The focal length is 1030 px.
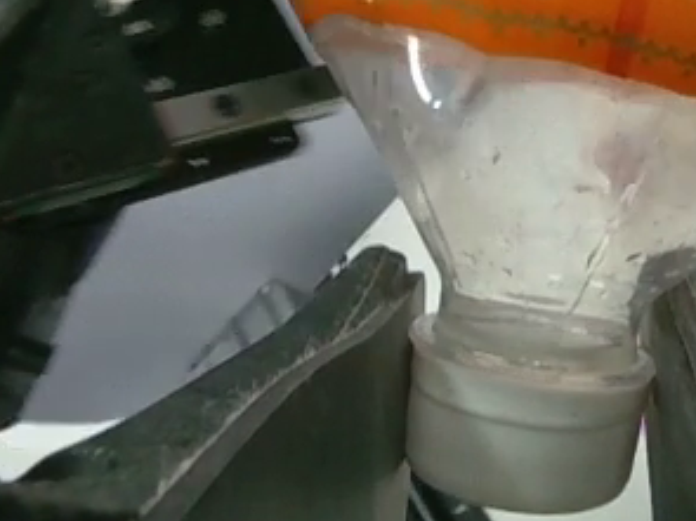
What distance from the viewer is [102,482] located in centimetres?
7.1

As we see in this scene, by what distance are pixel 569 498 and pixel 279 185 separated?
0.66 m

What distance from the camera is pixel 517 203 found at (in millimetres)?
102

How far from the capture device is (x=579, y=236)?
3.97 inches

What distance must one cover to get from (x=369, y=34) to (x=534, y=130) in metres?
0.02

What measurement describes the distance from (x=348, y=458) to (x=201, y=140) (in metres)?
0.12

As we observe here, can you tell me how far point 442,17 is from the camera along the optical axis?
9.4 centimetres

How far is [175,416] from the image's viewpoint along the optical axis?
0.301 ft

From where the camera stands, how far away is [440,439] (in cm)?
11.2

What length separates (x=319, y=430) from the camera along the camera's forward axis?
3.58 inches

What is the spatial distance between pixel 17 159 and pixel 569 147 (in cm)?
10.6

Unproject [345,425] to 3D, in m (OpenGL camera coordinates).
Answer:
(0.000, -0.015, -0.096)

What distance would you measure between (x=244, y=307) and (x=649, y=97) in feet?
2.33

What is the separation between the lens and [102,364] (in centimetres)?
78.4

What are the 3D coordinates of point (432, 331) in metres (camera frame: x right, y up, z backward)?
(0.010, -0.008, -0.117)

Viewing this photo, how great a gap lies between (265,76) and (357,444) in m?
0.14

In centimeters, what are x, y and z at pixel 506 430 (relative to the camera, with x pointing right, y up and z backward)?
(1.7, -1.7, -10.7)

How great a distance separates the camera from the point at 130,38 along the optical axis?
0.21m
